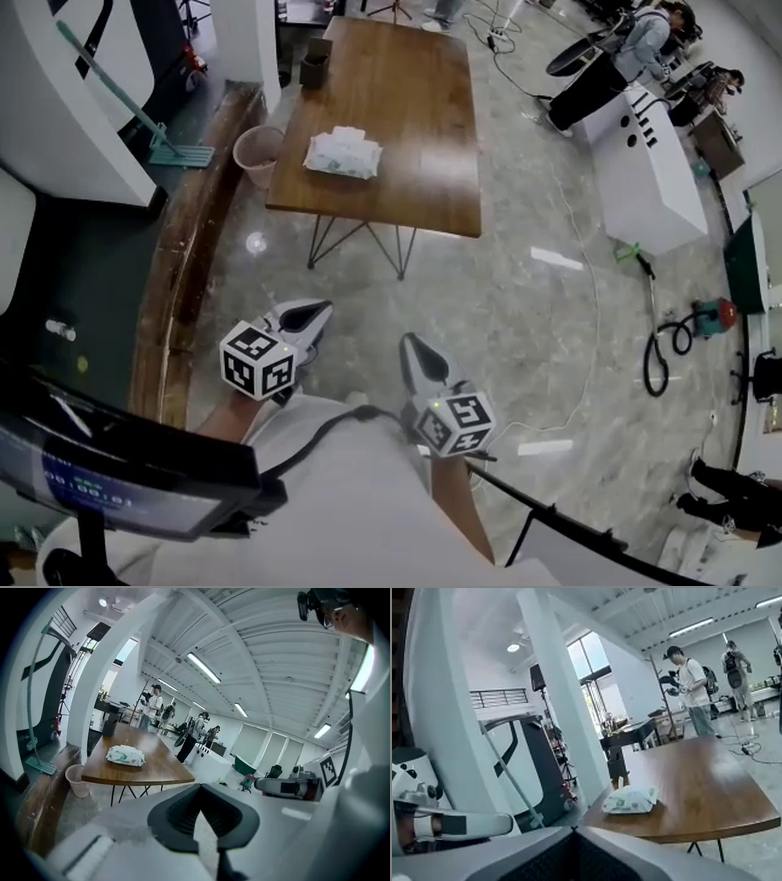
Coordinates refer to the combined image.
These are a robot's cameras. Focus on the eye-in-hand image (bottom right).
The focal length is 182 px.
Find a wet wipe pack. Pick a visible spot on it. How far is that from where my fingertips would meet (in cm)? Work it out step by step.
Where the fingertips would meet: pixel (563, 824), depth ≈ 10.7 cm
Wet wipe pack: pixel (632, 800), depth ≈ 54.7 cm
Forward = object depth − fingertip depth = 54.7 − 10.7 = 44.0 cm
Right of the fingertips ≈ 18.9 cm
Down from the fingertips ≈ 14.5 cm
Straight-line distance = √(forward² + right² + down²) = √(44.0² + 18.9² + 14.5²) = 50.0 cm
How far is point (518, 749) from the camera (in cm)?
152.8
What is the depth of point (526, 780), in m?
1.51
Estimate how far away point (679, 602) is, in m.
2.84
